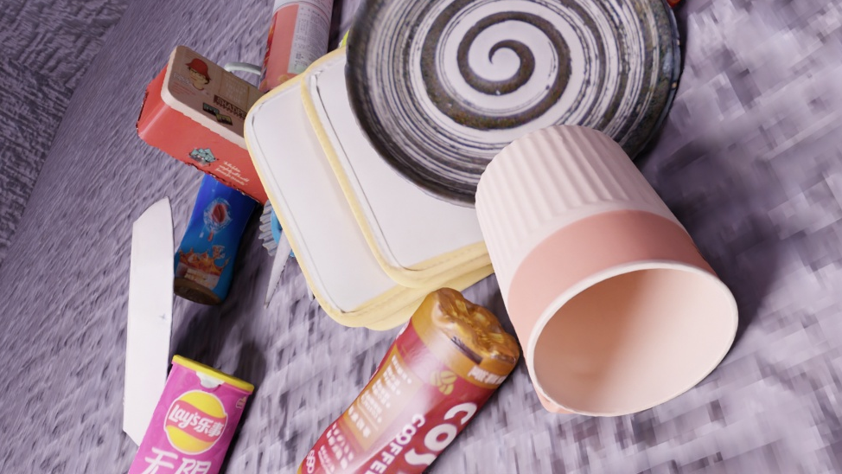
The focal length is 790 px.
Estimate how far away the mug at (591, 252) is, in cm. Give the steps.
Edges: (558, 126), (655, 406)
Real size ≈ 13.5 cm
Apparent size = √((655 − 558)² + (406 − 126)²) = 296 px
Distance = focal length × real size ÷ apparent size = 790 × 13.5 ÷ 296 = 36.0 cm
